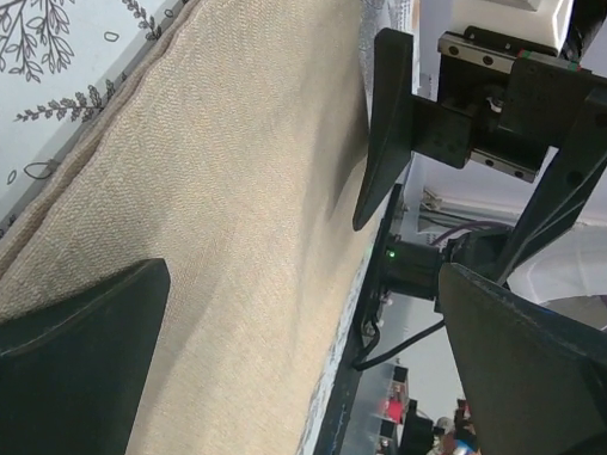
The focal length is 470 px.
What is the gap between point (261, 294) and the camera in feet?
0.803

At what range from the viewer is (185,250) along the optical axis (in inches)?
6.75

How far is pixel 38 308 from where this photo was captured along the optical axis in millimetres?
100

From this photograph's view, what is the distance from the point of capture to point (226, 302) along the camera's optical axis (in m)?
0.211

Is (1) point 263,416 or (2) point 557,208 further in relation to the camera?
(1) point 263,416

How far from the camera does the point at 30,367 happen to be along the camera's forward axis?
3.09 inches

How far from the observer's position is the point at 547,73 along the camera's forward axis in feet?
0.749

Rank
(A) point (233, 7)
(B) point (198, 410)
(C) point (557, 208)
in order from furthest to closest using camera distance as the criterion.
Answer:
1. (C) point (557, 208)
2. (B) point (198, 410)
3. (A) point (233, 7)

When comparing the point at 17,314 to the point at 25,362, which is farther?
the point at 17,314

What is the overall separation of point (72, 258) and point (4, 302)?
0.065 ft

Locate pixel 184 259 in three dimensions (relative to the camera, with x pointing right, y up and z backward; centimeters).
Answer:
(-4.3, -1.2, -17.2)

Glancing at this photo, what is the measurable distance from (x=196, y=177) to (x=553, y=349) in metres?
0.125

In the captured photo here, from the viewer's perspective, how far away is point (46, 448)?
84mm

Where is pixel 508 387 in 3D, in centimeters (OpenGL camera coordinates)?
(4.4, -3.4, -10.0)

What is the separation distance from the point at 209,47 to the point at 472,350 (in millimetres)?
124

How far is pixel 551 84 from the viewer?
9.13 inches

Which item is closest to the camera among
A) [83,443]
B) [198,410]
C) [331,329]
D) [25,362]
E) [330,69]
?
[25,362]

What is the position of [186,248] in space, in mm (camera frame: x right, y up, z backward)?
(-42, -8, -171)

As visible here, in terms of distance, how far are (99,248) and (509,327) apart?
0.339 ft

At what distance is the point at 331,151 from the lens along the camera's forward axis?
30.2 cm

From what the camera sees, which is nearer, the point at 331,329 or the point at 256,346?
the point at 256,346

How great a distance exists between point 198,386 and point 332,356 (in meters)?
0.225

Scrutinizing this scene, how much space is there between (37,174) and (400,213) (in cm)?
53.7
